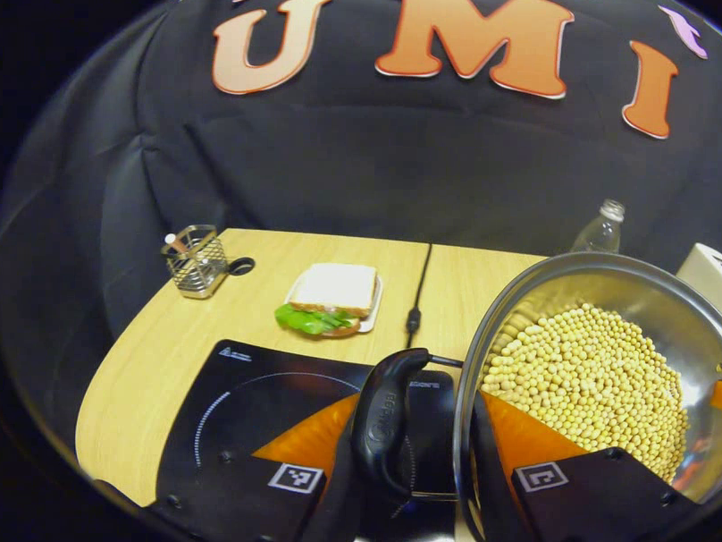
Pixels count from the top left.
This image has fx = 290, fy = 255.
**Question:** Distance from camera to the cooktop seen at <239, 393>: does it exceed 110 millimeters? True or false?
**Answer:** true

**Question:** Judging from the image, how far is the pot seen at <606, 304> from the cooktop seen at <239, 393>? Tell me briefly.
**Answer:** About 370 millimeters, straight-line.

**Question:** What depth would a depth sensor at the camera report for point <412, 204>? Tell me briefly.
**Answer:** Somewhere near 590 millimeters.

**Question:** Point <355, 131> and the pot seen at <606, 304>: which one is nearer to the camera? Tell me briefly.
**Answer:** Looks like the pot seen at <606, 304>.

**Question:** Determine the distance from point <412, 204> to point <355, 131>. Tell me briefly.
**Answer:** That's roughly 216 millimeters.

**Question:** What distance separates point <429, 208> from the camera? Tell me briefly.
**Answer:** 587 millimeters, roughly.

